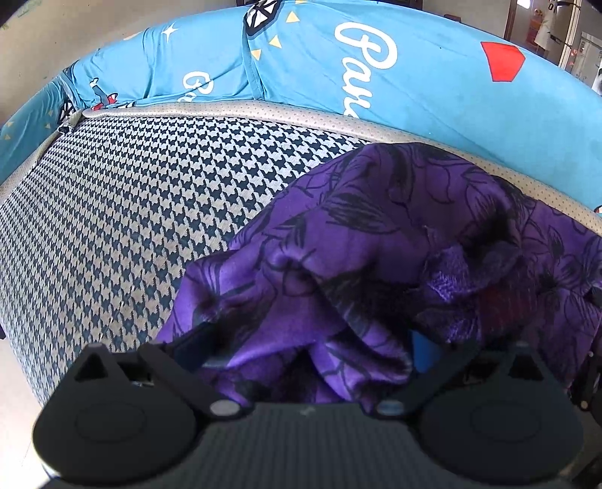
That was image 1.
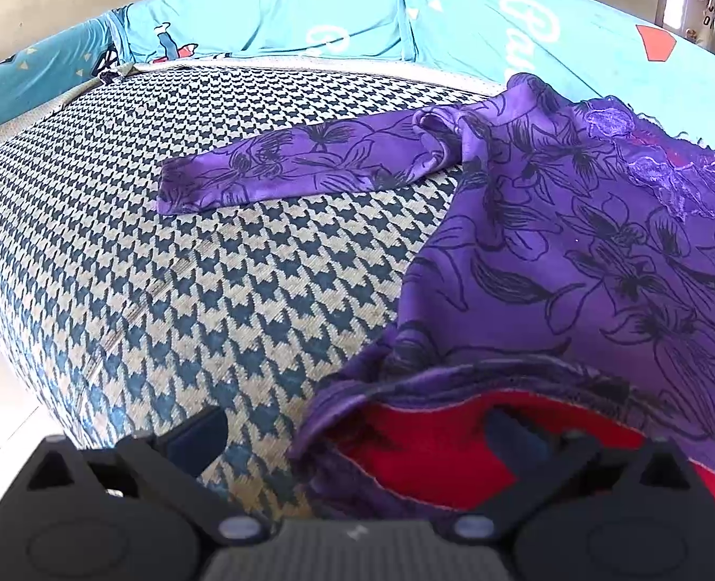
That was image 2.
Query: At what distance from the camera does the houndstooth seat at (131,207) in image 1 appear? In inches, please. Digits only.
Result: 12.6
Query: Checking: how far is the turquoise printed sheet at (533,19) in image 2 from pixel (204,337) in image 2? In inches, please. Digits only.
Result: 20.6
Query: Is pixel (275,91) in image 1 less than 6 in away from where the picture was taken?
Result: nope
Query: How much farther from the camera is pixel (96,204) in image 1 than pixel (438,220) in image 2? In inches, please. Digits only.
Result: 2.3
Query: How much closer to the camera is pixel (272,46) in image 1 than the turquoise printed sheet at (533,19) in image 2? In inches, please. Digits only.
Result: 3.0
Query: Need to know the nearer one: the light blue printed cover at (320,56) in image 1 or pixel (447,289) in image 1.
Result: pixel (447,289) in image 1
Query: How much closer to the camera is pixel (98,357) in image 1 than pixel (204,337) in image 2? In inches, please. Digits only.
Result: 5.2
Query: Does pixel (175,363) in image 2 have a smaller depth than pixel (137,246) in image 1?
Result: yep
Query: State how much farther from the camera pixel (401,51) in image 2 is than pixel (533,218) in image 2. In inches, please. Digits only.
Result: 8.8
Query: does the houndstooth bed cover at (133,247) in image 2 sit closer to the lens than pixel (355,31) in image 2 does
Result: yep
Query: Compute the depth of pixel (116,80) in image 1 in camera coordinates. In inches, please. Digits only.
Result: 17.5
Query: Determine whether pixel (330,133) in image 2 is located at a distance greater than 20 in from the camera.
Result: nope
